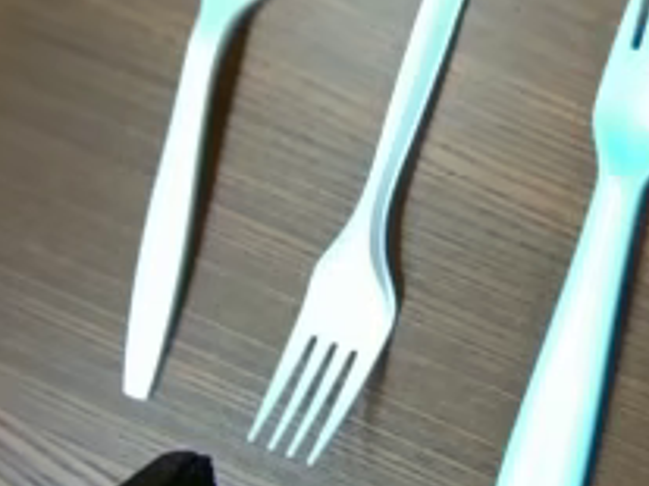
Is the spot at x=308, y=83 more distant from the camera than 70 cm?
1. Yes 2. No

2.

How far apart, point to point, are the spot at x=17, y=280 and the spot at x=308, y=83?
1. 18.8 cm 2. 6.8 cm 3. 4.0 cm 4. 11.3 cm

4.

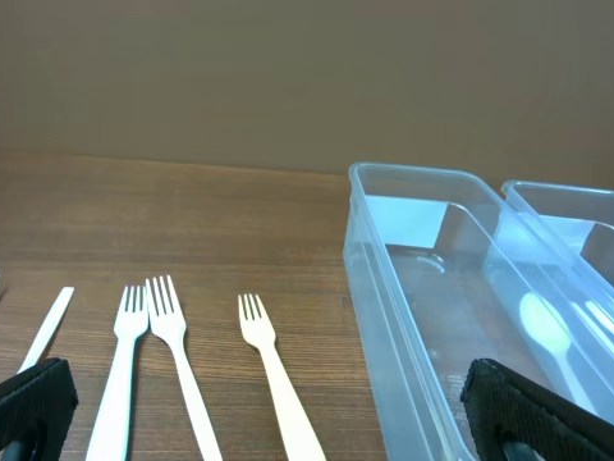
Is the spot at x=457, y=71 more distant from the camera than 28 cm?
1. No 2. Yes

2.

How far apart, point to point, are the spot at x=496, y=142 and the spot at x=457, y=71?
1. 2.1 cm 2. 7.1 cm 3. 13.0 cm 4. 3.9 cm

3.

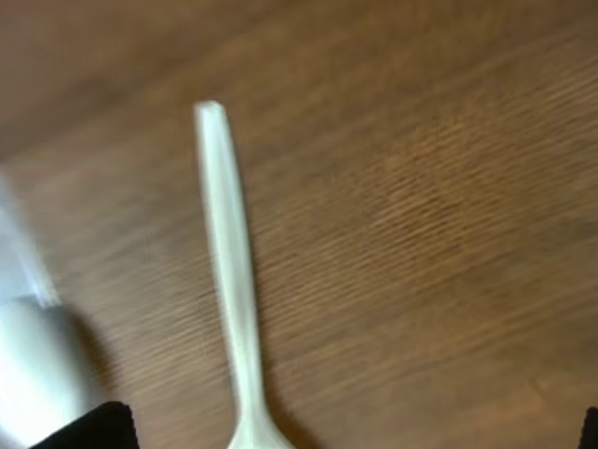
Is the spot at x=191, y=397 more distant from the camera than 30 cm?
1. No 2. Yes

1.

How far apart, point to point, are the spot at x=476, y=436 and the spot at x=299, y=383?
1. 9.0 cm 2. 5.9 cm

2.

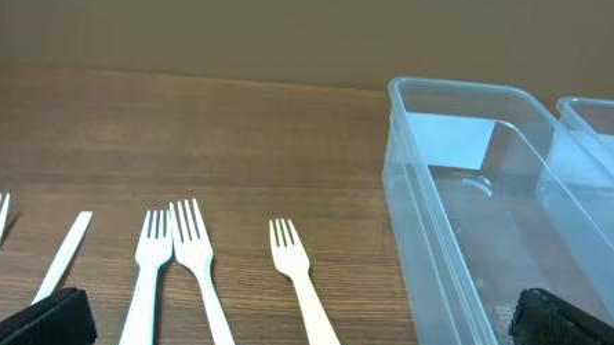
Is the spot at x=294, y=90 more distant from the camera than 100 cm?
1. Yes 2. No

2.

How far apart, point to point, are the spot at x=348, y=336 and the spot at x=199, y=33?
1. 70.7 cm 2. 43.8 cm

2.

